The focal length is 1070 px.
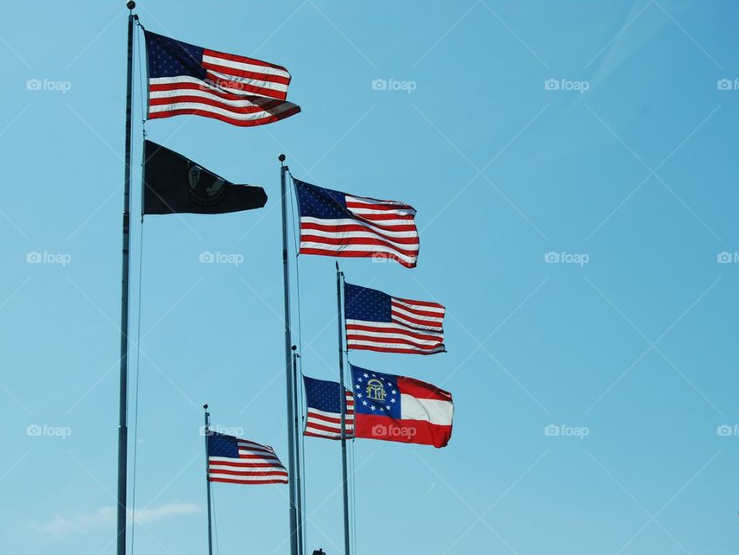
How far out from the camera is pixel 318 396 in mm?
32231

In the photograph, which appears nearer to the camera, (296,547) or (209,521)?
(296,547)

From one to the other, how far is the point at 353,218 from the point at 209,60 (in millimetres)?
6246

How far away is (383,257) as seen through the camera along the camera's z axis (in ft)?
81.9

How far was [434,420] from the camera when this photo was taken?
1126 inches

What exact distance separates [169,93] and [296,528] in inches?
394

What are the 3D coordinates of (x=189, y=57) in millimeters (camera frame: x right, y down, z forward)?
(-3244, -3960, 19290)

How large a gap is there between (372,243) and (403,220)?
1.00 meters

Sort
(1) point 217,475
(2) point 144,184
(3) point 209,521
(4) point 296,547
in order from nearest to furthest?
1. (2) point 144,184
2. (4) point 296,547
3. (1) point 217,475
4. (3) point 209,521

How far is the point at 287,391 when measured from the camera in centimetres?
2325

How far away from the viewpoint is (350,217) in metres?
24.8

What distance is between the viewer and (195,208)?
62.4 ft

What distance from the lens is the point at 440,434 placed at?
93.9 ft

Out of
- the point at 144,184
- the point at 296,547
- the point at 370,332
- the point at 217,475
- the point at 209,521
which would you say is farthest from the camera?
the point at 209,521

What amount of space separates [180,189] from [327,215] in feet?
20.3

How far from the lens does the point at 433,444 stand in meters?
28.7

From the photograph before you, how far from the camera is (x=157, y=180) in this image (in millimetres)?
18715

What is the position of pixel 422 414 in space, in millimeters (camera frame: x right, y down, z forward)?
(1418, 3652, 28522)

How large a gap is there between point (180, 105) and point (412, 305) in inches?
428

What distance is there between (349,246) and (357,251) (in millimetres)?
229

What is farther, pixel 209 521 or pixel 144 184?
pixel 209 521

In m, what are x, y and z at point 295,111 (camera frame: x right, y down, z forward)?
(-1.39, -3.12, 20.18)

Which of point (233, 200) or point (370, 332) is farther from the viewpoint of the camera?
point (370, 332)
